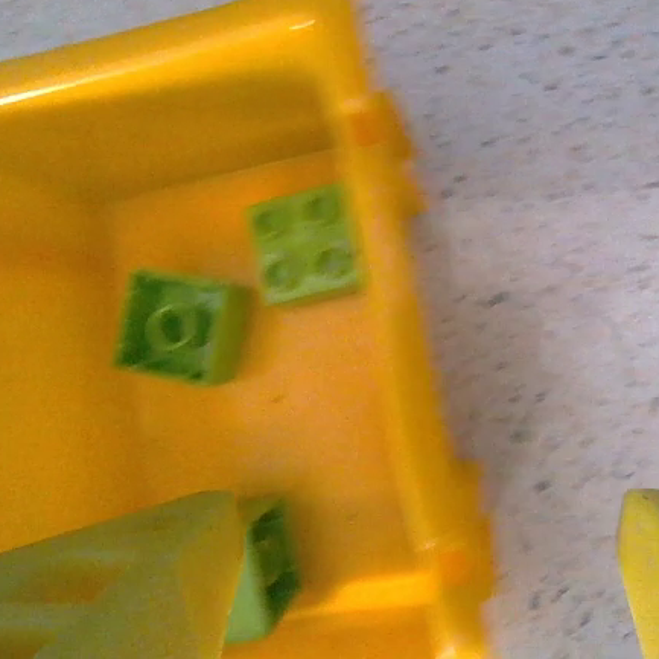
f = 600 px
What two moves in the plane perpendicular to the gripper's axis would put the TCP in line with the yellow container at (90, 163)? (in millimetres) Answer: 97 millimetres left and 32 millimetres up
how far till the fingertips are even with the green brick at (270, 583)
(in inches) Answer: 1.9 inches
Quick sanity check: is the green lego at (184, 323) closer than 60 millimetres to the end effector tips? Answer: nope
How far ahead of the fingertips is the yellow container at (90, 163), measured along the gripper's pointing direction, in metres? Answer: 0.102 metres
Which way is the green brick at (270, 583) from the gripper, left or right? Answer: left
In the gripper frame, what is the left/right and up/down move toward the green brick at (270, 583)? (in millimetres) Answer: 45 millimetres left and 77 millimetres down
